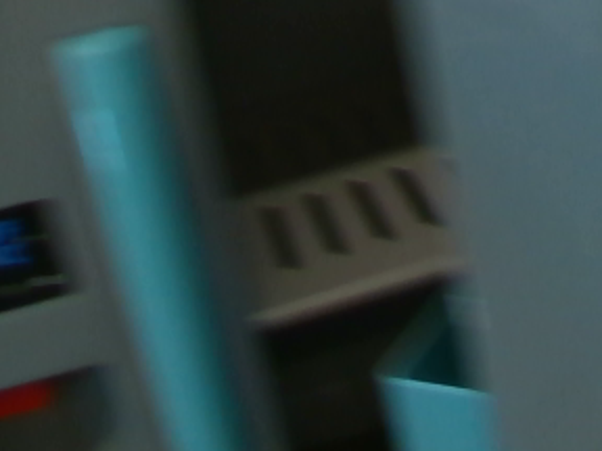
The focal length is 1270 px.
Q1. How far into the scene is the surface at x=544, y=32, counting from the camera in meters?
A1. 0.22 m

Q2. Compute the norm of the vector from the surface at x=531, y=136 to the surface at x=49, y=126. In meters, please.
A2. 0.11 m

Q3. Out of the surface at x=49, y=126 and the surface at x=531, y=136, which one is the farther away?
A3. The surface at x=49, y=126

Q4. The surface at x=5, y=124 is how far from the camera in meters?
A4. 0.28 m

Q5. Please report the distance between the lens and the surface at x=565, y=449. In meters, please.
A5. 0.27 m

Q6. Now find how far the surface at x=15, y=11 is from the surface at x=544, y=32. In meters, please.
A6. 0.12 m

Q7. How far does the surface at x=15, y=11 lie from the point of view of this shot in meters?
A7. 0.27 m

